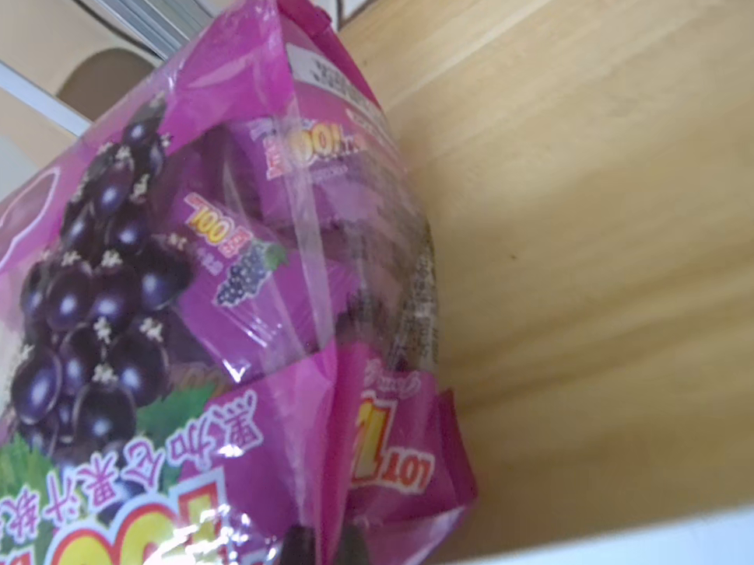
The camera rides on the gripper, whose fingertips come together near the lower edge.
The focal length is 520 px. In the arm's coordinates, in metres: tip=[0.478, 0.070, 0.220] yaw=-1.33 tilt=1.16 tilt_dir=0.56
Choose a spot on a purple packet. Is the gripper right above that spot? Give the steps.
Purple packet: pixel (145, 359)
Going straight down, the gripper lands at: (321, 560)
Gap right in the picture ≈ -0.023 m
Gap up in the picture ≈ 0.032 m
Picture right, in the arm's axes = (cos(yaw), sin(yaw)) = (cos(-1.33), sin(-1.33)) = (0.238, -0.971)
Picture up, in the arm's axes = (-sin(yaw), cos(yaw)) = (0.971, 0.238)
Move = gap right * picture right + gap up * picture up = -0.023 * (0.238, -0.971) + 0.032 * (0.971, 0.238) = (0.026, 0.030) m
Target = tip + move = (0.478, 0.070) + (0.026, 0.030) = (0.504, 0.100) m
Distance to move = sqrt(0.026^2 + 0.030^2) = 0.040 m
Lined up (within 0.02 m)? 0.040 >= 0.02, so no
